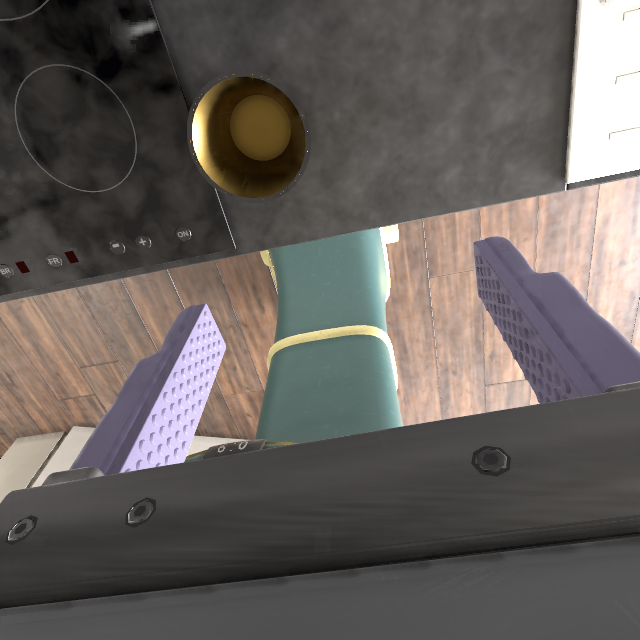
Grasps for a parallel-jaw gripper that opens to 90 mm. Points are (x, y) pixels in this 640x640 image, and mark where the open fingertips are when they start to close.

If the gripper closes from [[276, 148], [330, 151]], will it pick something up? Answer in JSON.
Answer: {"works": true}

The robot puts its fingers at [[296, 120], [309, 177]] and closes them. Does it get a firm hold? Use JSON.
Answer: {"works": false, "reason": "finger_hits_object"}

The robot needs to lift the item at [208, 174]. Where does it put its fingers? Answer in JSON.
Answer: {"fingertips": [[225, 48], [234, 113]]}

